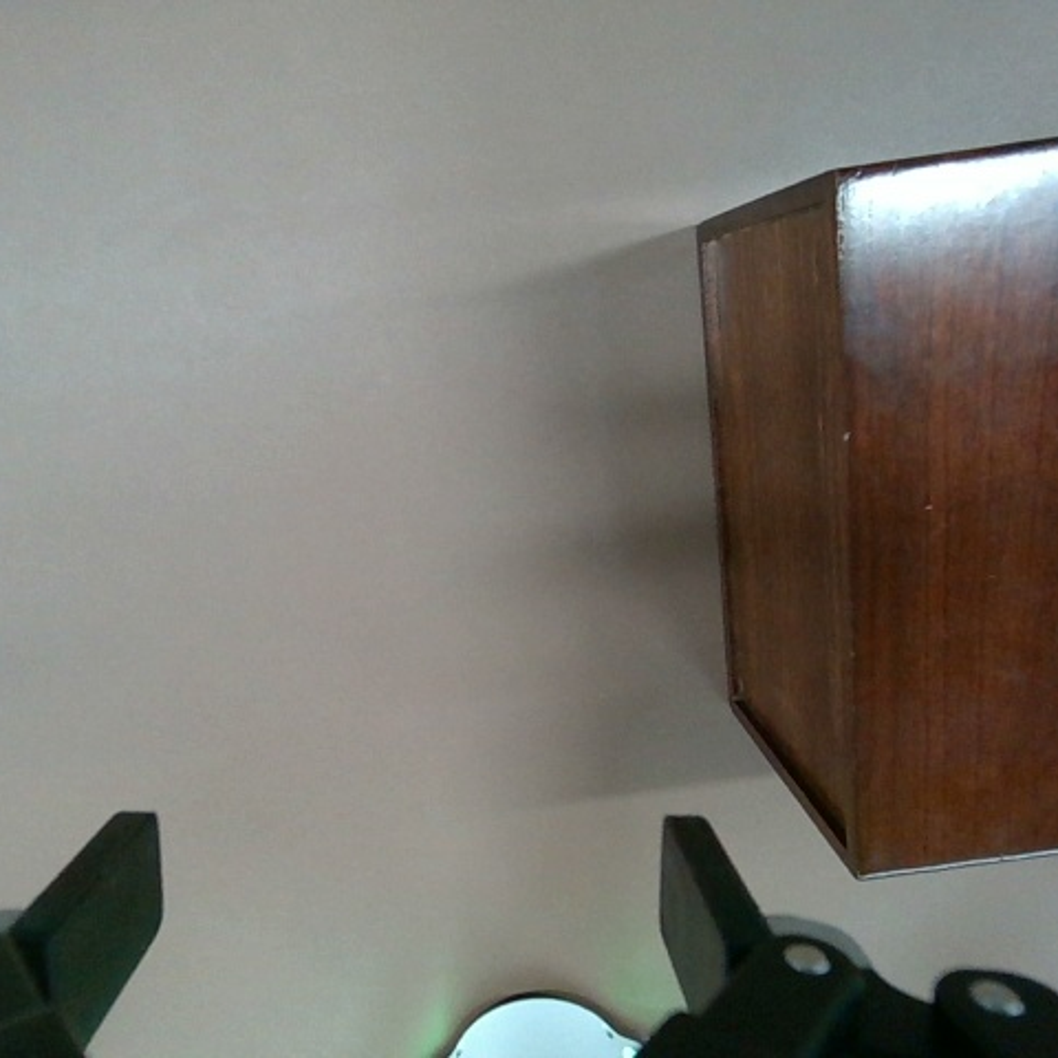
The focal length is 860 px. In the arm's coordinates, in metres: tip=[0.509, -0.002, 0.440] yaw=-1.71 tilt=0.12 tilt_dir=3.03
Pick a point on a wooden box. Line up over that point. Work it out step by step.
Wooden box: pixel (933, 329)
Going straight down, the gripper lands at: (446, 497)
Gap right in the picture ≈ 0.219 m
Gap up in the picture ≈ 0.105 m
Picture right, in the arm's axes = (cos(yaw), sin(yaw)) = (cos(-1.71), sin(-1.71)) = (-0.139, -0.990)
Picture up, in the arm's axes = (-sin(yaw), cos(yaw)) = (0.990, -0.139)
Move = gap right × picture right + gap up × picture up = 0.219 × (-0.139, -0.990) + 0.105 × (0.990, -0.139) = (0.074, -0.231) m
Goal = tip + move = (0.509, -0.002) + (0.074, -0.231) = (0.583, -0.233) m
Length of the move = √(0.074² + (-0.231)²) = 0.243 m
Lined up to begin with (within 0.02 m)? 0.243 ≥ 0.02, so no
